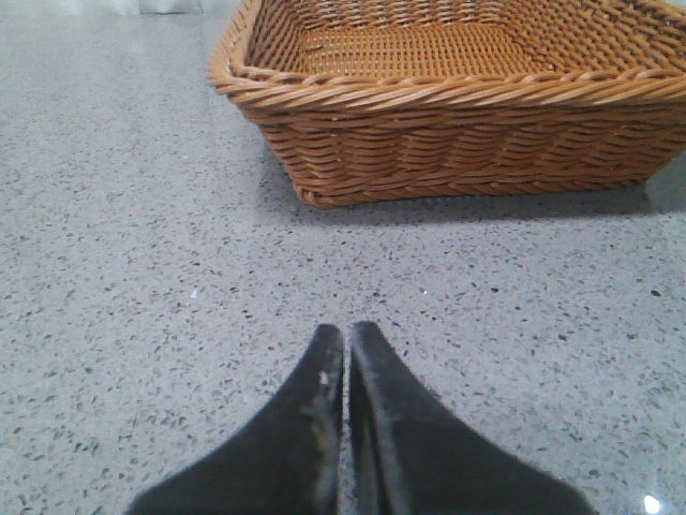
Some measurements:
Prompt: The gripper should point straight at the brown basket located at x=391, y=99. How far must it move in each in-plane direction? Answer in cm. Positive means right and down.
Response: (1.9, -5.2)

Prompt: What's the forward offset of the brown basket from the fingertips along the tool axis? Answer in cm.
Response: 9.3

